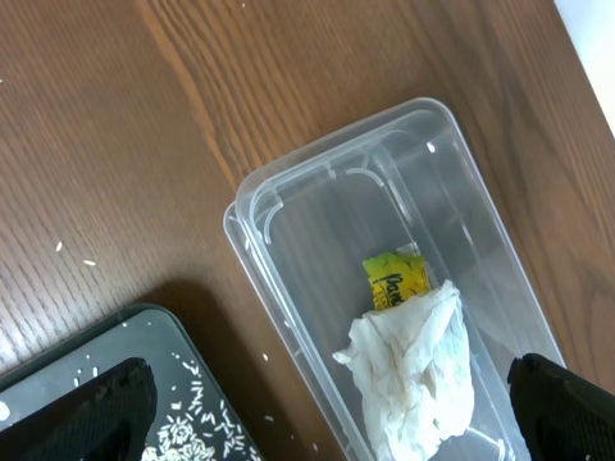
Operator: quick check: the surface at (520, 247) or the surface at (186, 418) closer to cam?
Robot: the surface at (186, 418)
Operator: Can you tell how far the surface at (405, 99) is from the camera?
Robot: 346 mm
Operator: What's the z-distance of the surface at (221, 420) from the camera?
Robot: 299 mm
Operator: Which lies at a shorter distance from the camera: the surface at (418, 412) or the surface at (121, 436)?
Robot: the surface at (121, 436)
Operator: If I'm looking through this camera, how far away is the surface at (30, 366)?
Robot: 275 mm
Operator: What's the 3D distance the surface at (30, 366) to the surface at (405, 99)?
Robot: 336 mm
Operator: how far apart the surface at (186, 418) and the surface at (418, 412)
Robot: 164 mm
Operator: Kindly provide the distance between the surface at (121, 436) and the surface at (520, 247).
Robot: 364 mm
